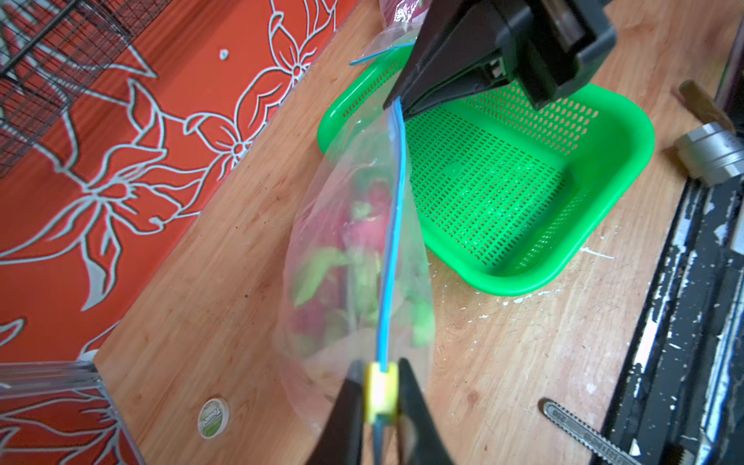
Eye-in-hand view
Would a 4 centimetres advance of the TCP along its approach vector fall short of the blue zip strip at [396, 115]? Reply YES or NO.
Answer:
YES
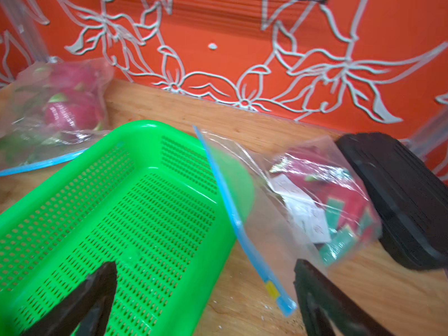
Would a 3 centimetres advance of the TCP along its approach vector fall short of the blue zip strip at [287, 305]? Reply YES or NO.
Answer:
YES
